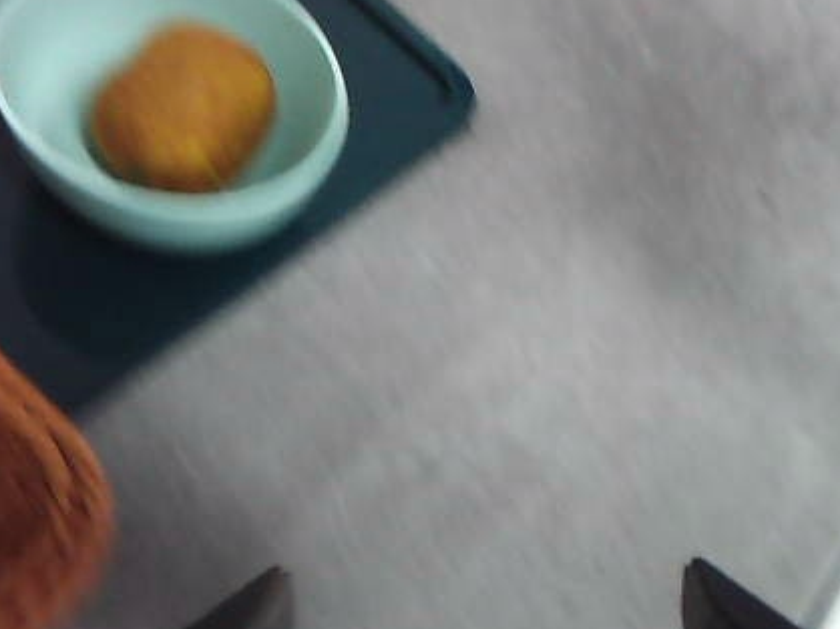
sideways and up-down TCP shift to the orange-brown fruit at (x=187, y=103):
Left by 112 mm, then up by 46 mm
